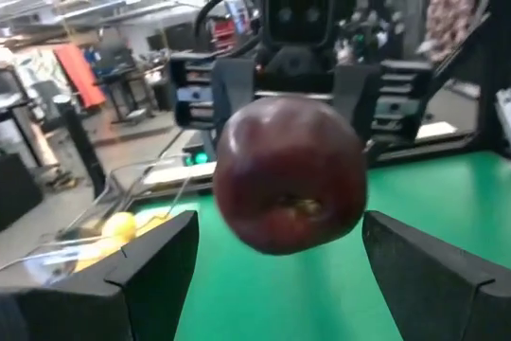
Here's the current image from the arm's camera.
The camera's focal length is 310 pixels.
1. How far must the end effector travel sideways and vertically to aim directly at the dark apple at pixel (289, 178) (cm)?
right 0.0 cm, up 2.0 cm
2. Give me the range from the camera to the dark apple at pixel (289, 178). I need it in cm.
10.0 cm
